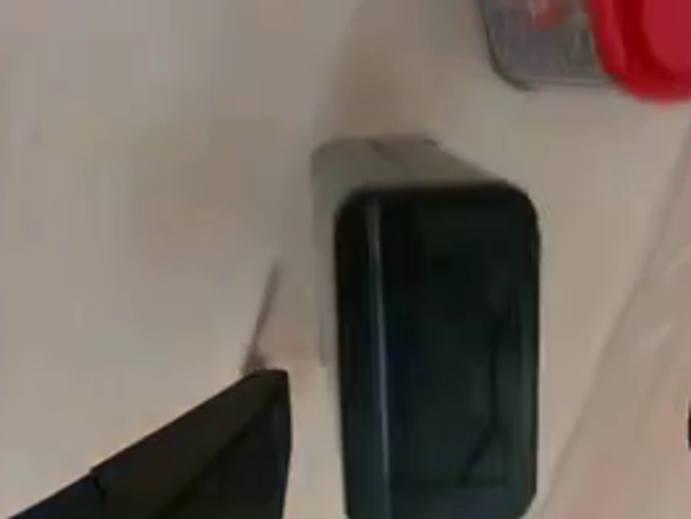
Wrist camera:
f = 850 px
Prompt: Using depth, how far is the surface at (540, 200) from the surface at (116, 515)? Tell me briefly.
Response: My estimate is 0.162 meters.

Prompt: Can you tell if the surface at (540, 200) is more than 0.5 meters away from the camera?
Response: Nope.

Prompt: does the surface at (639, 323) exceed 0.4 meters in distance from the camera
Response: Nope.

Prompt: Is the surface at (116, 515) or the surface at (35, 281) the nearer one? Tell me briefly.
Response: The surface at (116, 515).

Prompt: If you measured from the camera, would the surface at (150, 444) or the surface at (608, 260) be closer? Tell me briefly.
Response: Pretty sure it's the surface at (150, 444).

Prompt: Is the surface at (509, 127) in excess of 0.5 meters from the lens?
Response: Nope.

